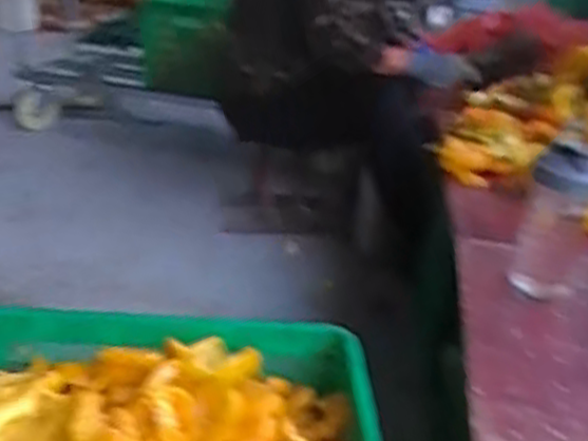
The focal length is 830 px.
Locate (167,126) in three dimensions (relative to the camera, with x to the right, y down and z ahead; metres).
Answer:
(-0.439, -0.328, 2.862)

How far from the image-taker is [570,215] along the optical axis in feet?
3.661

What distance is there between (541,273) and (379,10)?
4.553 ft

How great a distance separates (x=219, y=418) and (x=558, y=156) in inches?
21.86

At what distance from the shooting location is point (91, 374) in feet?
3.381

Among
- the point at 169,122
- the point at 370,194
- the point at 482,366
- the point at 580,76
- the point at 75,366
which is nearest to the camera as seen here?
the point at 482,366

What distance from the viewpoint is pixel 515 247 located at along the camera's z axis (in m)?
1.148

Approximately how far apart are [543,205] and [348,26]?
981mm

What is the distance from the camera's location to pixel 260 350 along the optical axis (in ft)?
3.734

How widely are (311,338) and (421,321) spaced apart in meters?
0.530

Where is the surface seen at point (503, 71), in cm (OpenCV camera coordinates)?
(57.6, -41.1, 227.0)

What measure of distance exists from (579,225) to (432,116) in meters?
1.171

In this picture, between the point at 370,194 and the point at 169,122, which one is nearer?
the point at 370,194

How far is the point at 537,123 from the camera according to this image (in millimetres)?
1845

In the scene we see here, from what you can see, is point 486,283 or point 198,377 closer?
point 198,377

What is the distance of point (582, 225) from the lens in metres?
1.151

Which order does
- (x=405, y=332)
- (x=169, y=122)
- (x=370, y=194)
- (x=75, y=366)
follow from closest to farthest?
(x=75, y=366), (x=405, y=332), (x=370, y=194), (x=169, y=122)

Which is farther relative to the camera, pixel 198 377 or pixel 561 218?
pixel 561 218

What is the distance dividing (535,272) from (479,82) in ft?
3.983

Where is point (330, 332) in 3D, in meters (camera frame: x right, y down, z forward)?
(0.050, 0.153, 1.122)

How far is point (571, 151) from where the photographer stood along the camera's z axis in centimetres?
108.1

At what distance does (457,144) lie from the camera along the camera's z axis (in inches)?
66.34

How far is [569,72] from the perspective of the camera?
2.082m
